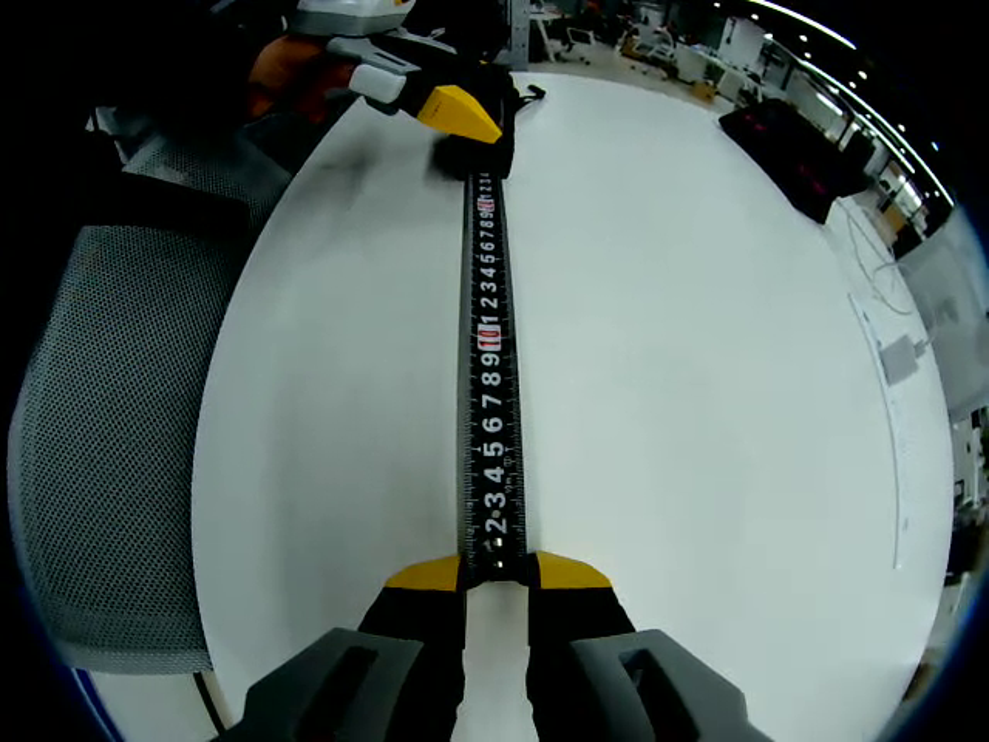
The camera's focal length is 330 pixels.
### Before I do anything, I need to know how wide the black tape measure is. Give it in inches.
1

